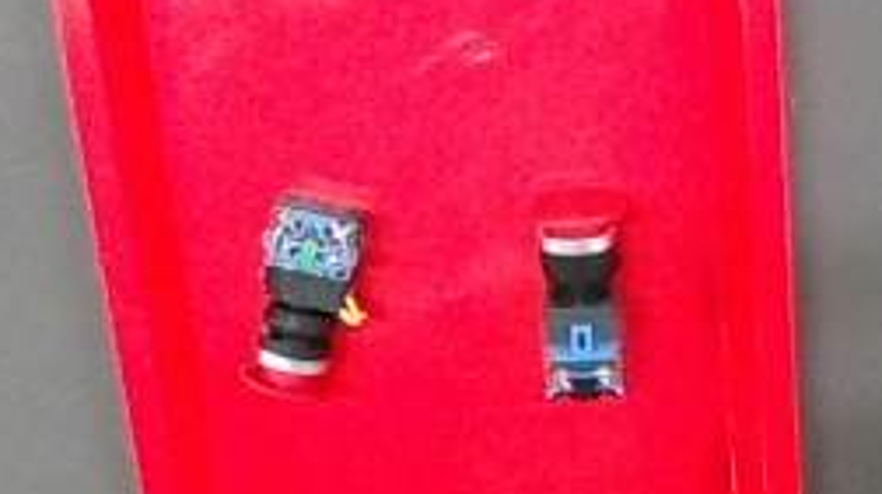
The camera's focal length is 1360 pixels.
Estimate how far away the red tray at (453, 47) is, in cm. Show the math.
Actual size ≈ 26.9 cm
Opposite edges: (111, 310), (790, 242)
Size in pixels = √((790 - 111)² + (310 - 242)²) = 682 px
Distance = focal length · actual size / size in pixels = 1360 · 26.9 / 682 = 53.6 cm
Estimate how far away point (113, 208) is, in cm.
52.4
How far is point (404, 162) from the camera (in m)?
0.542
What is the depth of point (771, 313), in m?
0.540
